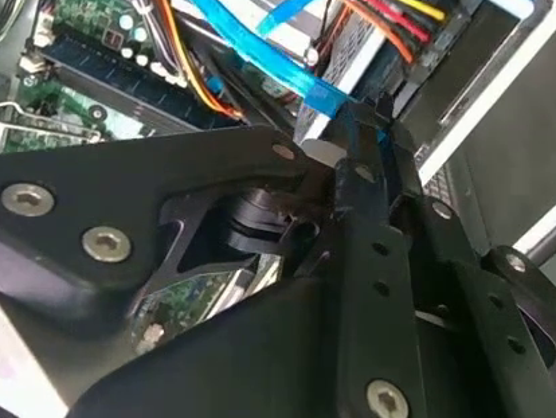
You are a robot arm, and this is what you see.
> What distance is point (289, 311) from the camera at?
0.080 m
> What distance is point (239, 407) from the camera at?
0.065 m
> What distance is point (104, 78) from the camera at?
0.299 m
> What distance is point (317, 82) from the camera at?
0.155 m
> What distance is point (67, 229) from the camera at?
0.073 m
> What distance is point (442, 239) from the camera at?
0.112 m
